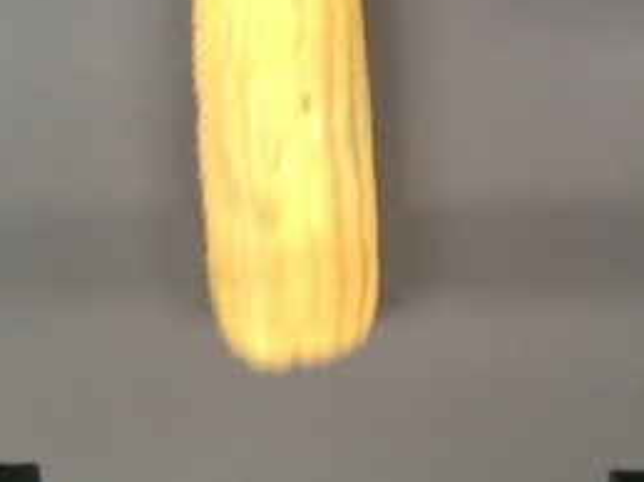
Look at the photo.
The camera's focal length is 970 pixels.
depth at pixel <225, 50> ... 25.3 centimetres.
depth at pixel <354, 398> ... 34.2 centimetres.
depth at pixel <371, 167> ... 28.0 centimetres.
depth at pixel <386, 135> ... 30.3 centimetres.
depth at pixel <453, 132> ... 30.2 centimetres.
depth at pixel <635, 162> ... 30.1 centimetres.
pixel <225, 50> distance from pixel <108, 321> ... 12.3 centimetres.
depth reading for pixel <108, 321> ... 33.7 centimetres.
